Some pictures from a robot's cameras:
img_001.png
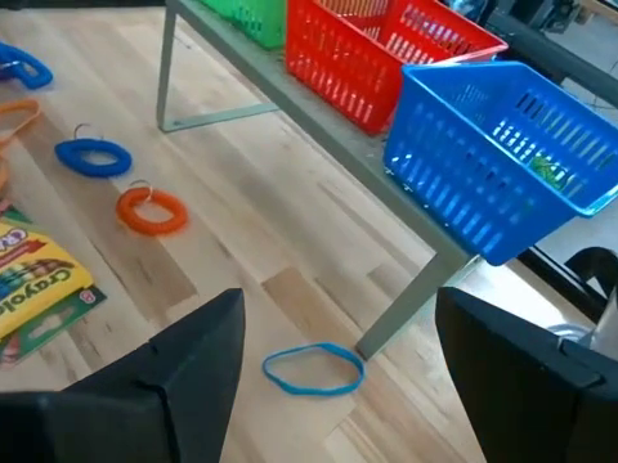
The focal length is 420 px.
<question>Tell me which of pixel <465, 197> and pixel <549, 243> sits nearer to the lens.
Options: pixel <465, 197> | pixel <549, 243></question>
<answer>pixel <465, 197></answer>
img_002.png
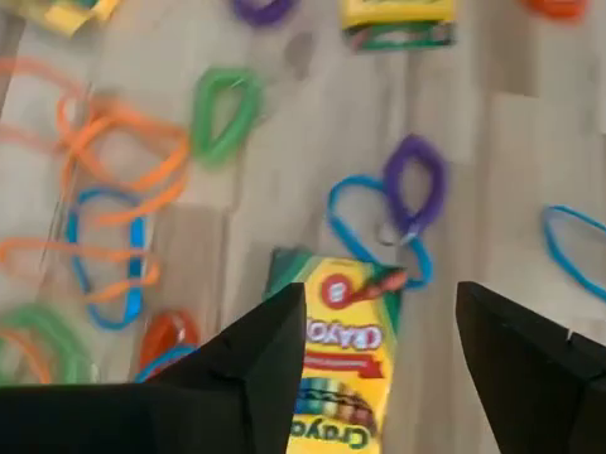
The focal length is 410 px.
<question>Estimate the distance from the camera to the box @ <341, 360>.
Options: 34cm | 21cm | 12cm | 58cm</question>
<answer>21cm</answer>
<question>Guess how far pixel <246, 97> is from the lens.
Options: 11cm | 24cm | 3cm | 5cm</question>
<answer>24cm</answer>
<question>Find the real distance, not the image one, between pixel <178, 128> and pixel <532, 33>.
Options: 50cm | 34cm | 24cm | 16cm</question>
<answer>24cm</answer>
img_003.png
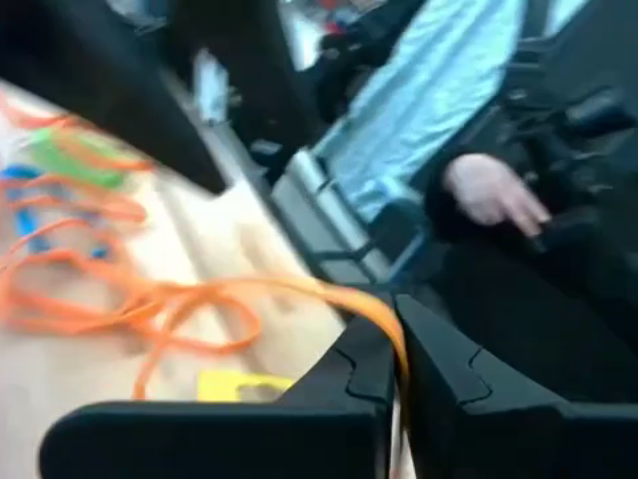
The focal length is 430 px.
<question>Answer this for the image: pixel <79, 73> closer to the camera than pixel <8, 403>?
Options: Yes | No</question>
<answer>Yes</answer>
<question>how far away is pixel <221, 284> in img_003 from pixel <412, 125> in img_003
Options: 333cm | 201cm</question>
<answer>201cm</answer>
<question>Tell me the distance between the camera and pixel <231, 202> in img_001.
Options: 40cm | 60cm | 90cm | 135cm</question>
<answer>40cm</answer>
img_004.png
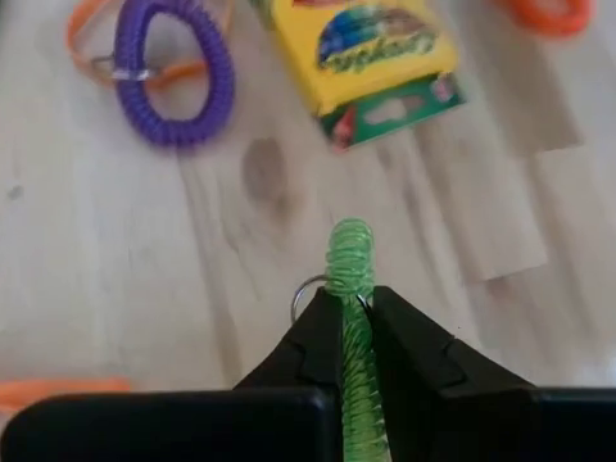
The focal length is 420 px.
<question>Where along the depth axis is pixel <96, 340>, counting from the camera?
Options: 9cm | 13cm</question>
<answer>13cm</answer>
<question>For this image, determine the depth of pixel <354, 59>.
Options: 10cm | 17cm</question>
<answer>17cm</answer>
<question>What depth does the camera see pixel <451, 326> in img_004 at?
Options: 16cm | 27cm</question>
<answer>16cm</answer>
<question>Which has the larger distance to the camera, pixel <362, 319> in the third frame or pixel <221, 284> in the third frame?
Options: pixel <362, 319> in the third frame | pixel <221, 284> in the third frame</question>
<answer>pixel <221, 284> in the third frame</answer>
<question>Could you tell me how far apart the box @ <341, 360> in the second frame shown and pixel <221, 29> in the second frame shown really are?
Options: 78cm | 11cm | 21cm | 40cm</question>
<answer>21cm</answer>
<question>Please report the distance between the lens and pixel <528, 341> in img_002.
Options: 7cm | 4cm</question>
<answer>7cm</answer>
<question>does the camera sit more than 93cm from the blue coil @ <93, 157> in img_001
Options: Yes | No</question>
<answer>No</answer>
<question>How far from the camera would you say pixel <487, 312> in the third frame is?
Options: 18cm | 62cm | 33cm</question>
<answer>62cm</answer>
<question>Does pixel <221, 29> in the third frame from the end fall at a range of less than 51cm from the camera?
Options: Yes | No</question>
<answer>Yes</answer>
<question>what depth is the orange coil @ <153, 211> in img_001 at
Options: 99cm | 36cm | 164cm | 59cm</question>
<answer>36cm</answer>
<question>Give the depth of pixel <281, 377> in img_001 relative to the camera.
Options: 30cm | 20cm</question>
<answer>30cm</answer>
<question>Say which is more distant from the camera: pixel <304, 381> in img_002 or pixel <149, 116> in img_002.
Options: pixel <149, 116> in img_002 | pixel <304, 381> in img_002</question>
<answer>pixel <149, 116> in img_002</answer>
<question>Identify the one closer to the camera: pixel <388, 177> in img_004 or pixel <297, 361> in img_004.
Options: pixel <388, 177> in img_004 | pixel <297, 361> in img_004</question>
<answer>pixel <297, 361> in img_004</answer>
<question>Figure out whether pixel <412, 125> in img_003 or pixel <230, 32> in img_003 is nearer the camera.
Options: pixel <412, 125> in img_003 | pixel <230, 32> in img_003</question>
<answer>pixel <230, 32> in img_003</answer>
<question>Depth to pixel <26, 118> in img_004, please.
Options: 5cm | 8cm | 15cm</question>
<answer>15cm</answer>
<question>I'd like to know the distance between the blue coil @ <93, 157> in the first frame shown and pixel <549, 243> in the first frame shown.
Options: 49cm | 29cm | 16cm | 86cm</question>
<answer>49cm</answer>
